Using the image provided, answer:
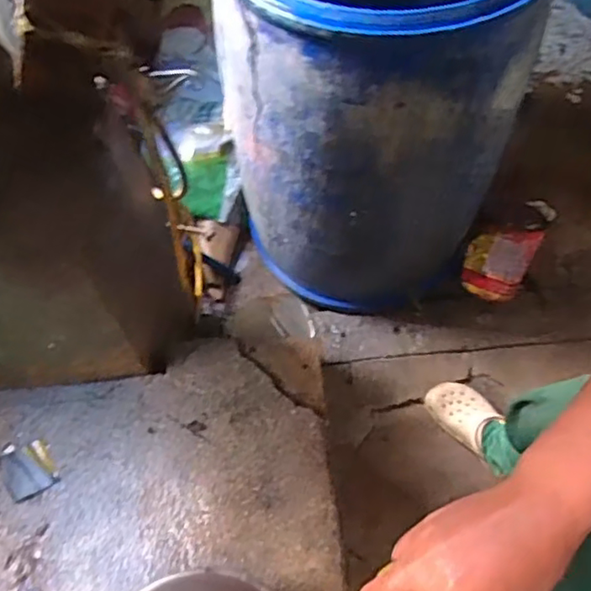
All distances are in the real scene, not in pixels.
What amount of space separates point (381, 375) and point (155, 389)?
0.667 metres

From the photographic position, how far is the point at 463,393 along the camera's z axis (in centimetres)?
140.4

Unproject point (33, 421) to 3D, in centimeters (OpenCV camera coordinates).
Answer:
(-39.2, 18.9, 91.5)

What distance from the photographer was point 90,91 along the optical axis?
73.7 cm

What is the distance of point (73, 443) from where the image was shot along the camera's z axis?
907 millimetres

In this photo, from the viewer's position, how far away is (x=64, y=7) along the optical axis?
58.2 cm

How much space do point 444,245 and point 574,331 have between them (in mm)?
463

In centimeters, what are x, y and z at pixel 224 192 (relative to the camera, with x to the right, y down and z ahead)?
(-18.4, -26.8, 157.5)

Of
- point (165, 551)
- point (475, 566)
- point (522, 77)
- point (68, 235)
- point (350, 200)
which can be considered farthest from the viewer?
point (350, 200)

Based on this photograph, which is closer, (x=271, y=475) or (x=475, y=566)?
(x=475, y=566)

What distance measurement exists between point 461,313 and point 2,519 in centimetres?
108.6

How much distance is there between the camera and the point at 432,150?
990 millimetres

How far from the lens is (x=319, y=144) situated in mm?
993

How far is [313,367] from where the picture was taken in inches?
38.53

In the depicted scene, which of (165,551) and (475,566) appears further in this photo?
(165,551)

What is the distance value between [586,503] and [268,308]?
0.978m

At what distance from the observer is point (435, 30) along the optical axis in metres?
0.783

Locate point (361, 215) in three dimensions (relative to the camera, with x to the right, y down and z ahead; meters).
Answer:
(0.122, -0.148, 1.120)

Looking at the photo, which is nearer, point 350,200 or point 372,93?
point 372,93

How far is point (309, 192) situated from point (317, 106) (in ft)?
0.686

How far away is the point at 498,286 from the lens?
146.8cm

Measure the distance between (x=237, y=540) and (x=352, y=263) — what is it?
2.041 feet

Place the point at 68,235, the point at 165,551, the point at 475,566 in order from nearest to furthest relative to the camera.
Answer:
the point at 475,566
the point at 68,235
the point at 165,551
